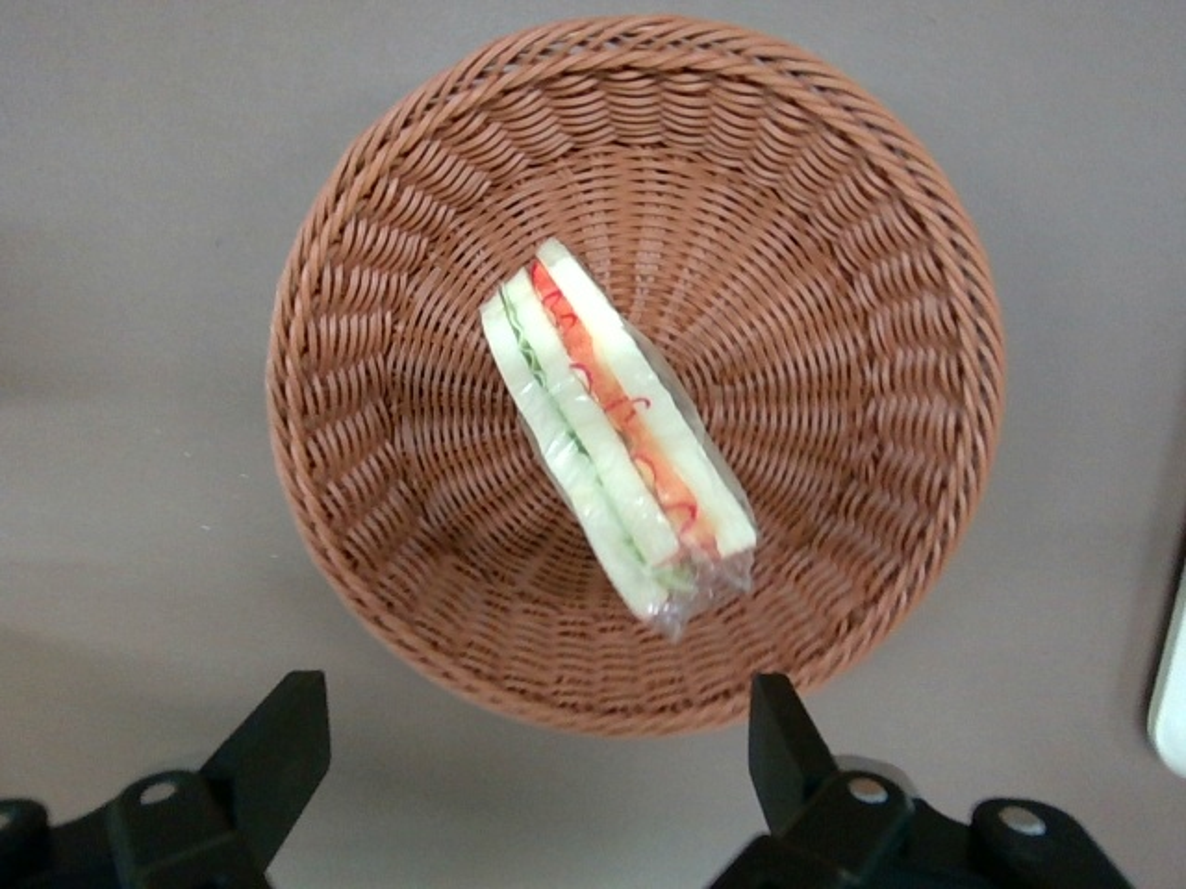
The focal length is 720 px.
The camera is 333 mm above the work surface.
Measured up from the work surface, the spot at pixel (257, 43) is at 0 mm.
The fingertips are 191 mm off the work surface.
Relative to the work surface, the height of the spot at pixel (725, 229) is 15 mm.
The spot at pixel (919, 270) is 47 mm above the work surface.
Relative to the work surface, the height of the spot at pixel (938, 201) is 57 mm.
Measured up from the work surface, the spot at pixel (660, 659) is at 30 mm.
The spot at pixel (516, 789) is 0 mm above the work surface.
